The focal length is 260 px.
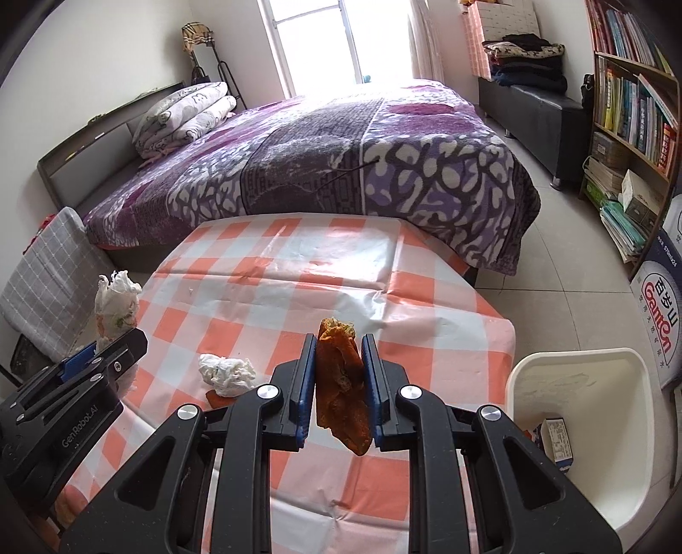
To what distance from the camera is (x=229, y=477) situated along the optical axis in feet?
0.14

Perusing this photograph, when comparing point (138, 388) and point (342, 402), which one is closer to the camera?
point (342, 402)

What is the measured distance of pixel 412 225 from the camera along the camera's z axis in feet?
1.42

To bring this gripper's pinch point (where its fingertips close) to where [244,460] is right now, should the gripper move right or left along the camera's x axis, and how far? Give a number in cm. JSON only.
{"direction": "left", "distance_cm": 2.3}

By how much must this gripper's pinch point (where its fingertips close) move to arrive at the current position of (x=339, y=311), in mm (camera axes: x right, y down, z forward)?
(-2, -1, 156)

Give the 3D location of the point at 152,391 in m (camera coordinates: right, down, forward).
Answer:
(-0.248, 0.149, 0.256)

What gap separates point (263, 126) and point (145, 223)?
534 mm

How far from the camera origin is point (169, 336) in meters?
0.32

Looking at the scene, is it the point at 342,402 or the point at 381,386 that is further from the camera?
the point at 342,402

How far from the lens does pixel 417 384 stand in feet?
0.71

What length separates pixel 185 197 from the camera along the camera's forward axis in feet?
1.84

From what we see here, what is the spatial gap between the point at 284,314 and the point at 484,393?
0.757ft

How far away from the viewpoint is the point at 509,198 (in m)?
0.36

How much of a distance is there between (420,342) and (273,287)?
19.2cm

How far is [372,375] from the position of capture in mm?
86

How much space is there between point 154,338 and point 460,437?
16.20 inches

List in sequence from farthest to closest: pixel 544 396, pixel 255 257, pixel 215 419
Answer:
pixel 255 257, pixel 544 396, pixel 215 419

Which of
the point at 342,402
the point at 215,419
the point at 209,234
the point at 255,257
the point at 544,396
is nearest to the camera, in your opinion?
the point at 215,419

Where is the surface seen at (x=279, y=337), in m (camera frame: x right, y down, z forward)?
(-0.069, 0.066, 0.285)

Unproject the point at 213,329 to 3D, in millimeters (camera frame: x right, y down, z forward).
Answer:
(-168, 67, 312)

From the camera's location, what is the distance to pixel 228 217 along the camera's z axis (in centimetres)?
55.8

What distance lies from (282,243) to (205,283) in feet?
0.45

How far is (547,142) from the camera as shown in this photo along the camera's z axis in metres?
0.74

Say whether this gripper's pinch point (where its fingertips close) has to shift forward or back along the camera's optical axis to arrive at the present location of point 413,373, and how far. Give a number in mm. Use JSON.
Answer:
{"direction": "forward", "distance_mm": 97}

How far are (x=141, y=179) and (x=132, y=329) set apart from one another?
1.32 m

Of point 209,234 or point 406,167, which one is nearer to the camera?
point 406,167

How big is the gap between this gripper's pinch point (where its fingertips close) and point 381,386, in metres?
0.05
